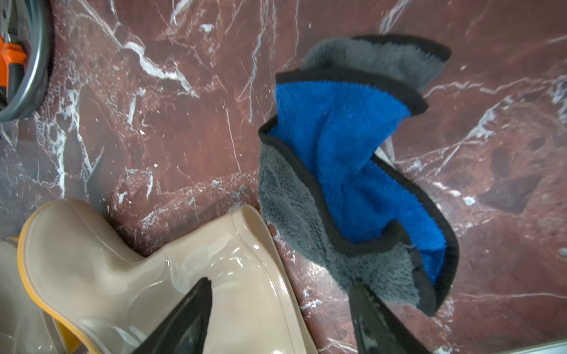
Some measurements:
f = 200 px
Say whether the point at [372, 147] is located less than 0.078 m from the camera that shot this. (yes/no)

no

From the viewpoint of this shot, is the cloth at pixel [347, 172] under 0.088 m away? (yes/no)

no

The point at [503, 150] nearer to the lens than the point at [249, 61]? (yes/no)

yes

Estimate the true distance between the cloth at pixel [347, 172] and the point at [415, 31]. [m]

About 0.100 m.

